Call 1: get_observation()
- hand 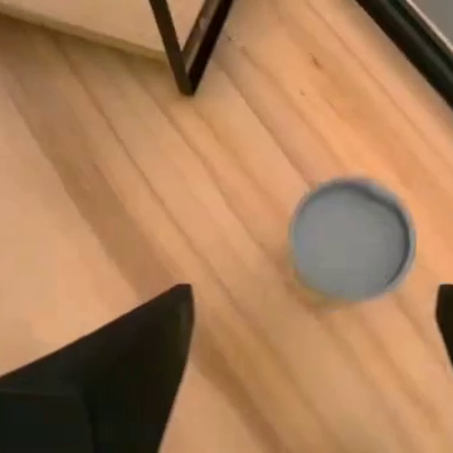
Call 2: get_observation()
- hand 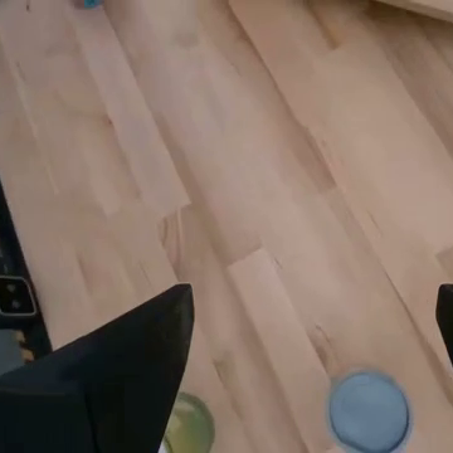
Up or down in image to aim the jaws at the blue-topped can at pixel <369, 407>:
down
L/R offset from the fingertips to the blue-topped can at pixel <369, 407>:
55 millimeters right
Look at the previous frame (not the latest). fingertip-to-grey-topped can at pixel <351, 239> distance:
105 millimeters
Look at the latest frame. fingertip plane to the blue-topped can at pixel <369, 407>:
147 millimeters
